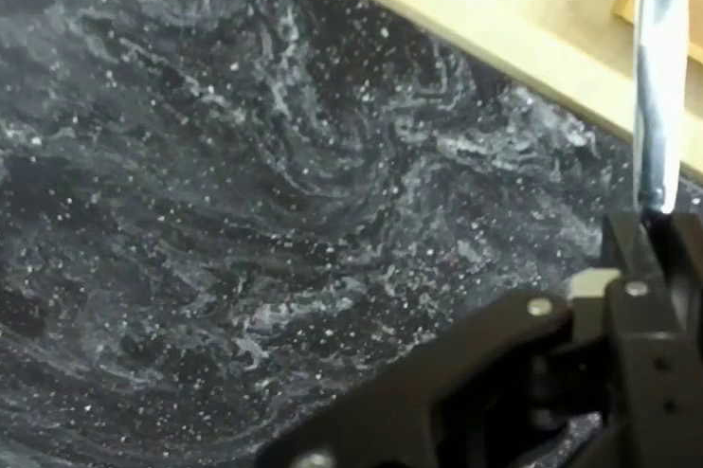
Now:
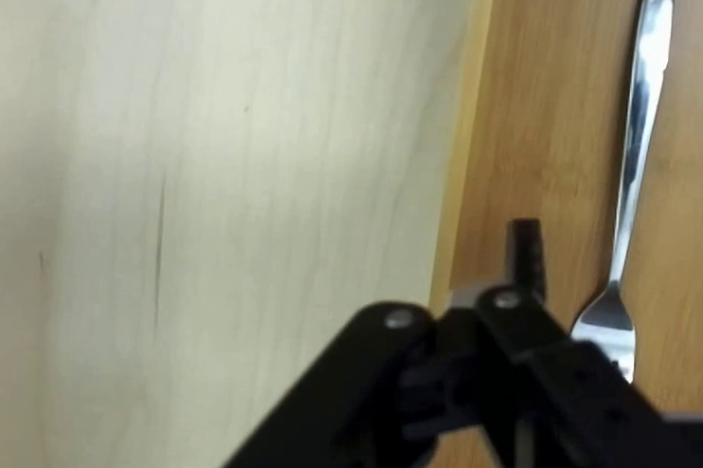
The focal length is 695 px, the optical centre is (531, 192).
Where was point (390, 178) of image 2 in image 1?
out of view
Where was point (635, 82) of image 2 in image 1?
out of view
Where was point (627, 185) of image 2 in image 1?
out of view
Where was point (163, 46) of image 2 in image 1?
out of view
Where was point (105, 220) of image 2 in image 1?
out of view
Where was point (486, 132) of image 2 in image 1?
out of view
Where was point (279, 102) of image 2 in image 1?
out of view
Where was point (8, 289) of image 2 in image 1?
out of view
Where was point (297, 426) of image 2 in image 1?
on the gripper
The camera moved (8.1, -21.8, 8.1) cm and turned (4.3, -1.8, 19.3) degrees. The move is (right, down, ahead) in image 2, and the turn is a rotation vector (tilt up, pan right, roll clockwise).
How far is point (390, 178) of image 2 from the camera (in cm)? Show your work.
In image 1: out of view, so can't triangulate
Estimated depth ≈ 27.4 cm
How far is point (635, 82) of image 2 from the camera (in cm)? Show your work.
In image 1: out of view, so can't triangulate
Estimated depth ≈ 25.2 cm
